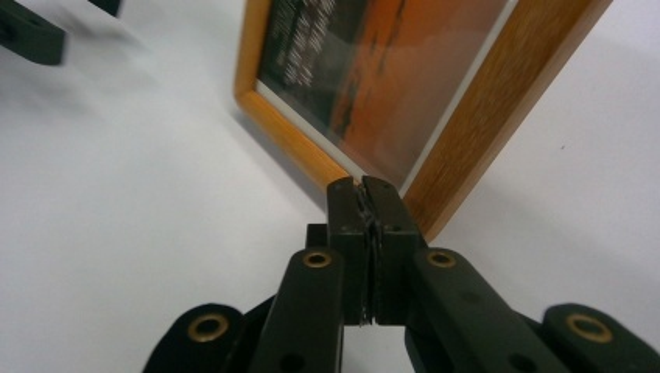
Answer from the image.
Note to self: check how much farther the point at 554,221 is from the camera than the point at 540,55.
Answer: 60 millimetres
Need to know the nearer one: the point at 568,146 or the point at 558,268.
Answer: The point at 558,268
From this vantage point, how far off is the point at 181,264?
Answer: 137 millimetres
the point at 344,34 vs the point at 285,129, which is further away
Answer: The point at 285,129
Distance, the point at 540,55 to the point at 568,146?
Answer: 105 millimetres
